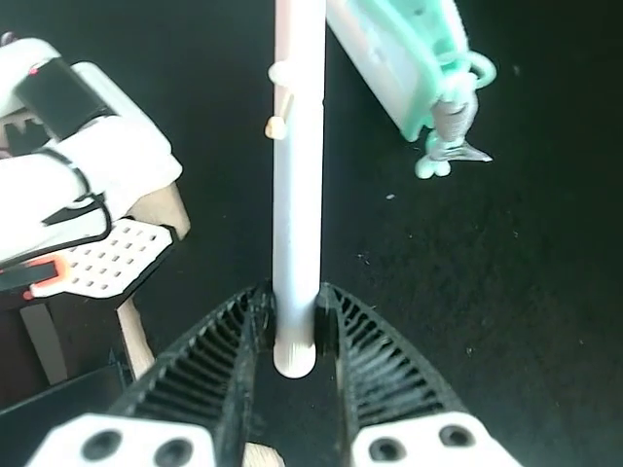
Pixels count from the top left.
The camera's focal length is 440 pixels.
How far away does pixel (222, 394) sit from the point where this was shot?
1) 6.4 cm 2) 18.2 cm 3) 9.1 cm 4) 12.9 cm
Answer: 3
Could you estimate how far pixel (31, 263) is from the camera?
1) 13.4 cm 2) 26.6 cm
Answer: 2
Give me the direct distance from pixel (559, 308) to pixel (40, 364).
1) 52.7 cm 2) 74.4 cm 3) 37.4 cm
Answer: 3
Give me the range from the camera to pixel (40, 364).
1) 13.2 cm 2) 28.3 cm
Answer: 2
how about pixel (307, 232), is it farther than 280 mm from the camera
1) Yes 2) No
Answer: 2
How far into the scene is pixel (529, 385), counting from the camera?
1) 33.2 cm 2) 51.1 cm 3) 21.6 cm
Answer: 1
